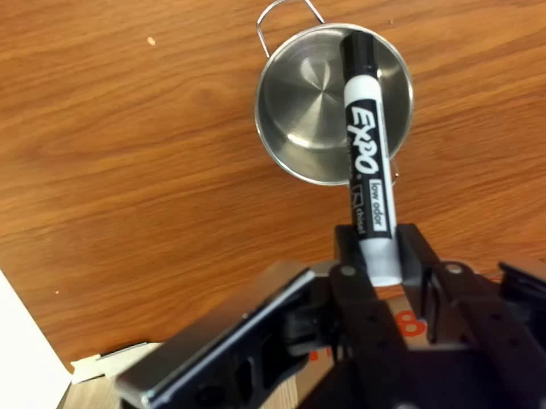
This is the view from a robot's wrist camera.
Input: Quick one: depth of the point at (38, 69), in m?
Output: roughly 0.306 meters
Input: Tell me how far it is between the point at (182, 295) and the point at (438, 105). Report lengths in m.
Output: roughly 0.269 meters
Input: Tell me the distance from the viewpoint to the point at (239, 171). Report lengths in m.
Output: roughly 0.333 meters
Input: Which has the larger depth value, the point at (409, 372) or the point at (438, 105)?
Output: the point at (438, 105)
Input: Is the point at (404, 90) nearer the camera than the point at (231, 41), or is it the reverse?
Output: the point at (404, 90)
